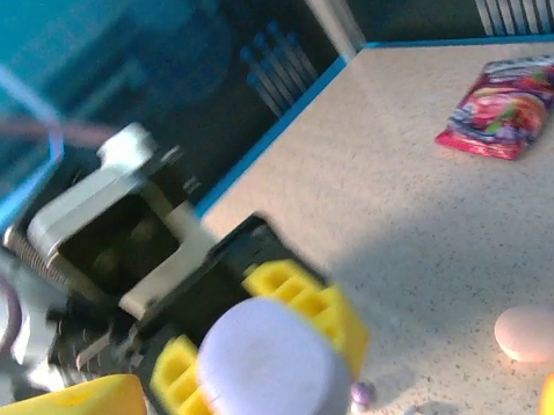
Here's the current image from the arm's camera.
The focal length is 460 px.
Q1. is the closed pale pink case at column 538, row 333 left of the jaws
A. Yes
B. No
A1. B

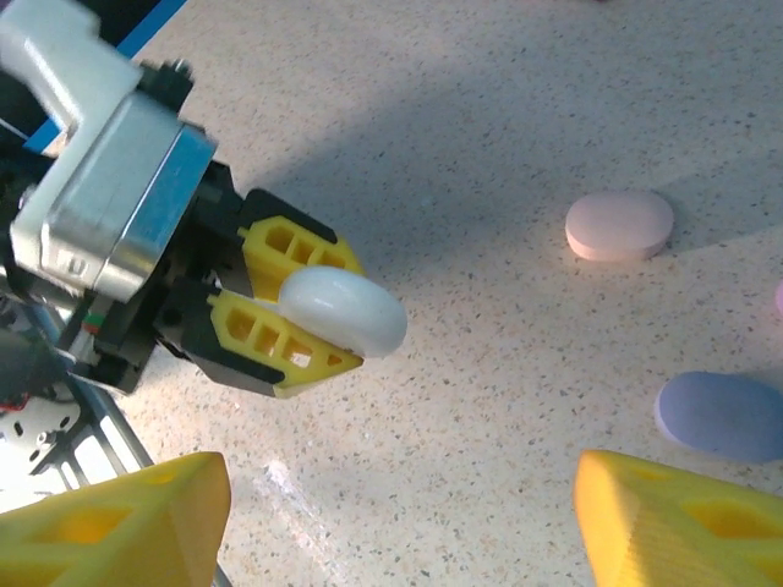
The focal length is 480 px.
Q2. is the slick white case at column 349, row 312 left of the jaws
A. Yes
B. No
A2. A

